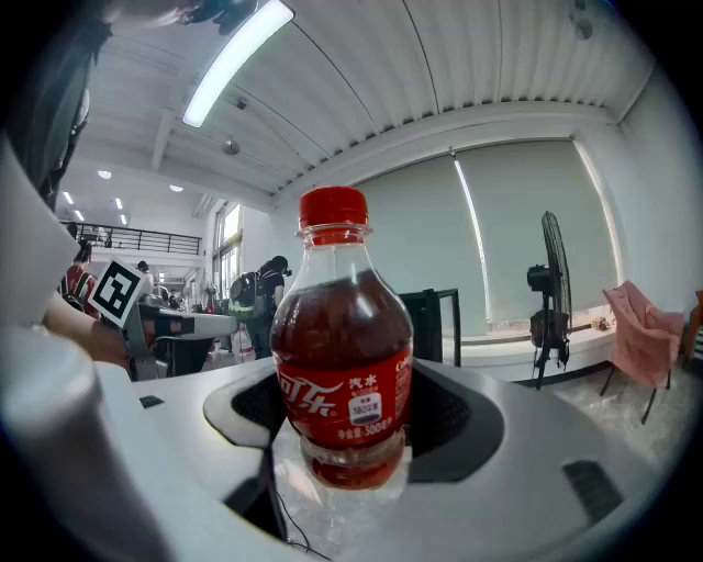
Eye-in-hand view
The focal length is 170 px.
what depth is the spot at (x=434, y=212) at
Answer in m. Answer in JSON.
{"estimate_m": 1.62}
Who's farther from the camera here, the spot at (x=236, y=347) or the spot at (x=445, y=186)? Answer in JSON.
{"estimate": "spot at (x=236, y=347)"}
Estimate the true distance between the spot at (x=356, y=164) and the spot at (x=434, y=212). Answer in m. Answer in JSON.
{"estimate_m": 1.19}
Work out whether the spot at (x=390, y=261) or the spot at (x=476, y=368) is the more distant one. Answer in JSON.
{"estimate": "spot at (x=390, y=261)"}
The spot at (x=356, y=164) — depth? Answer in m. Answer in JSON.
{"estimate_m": 1.93}
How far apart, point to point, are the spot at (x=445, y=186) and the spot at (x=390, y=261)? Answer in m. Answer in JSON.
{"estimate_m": 1.07}
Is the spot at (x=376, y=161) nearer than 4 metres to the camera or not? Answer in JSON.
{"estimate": true}
